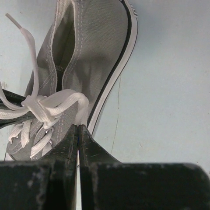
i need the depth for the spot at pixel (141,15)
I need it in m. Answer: 0.172 m
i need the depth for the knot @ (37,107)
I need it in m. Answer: 0.139 m
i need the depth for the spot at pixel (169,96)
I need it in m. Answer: 0.179 m
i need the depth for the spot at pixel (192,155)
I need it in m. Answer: 0.183 m
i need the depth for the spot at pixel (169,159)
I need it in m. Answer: 0.192 m
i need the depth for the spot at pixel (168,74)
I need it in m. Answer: 0.175 m
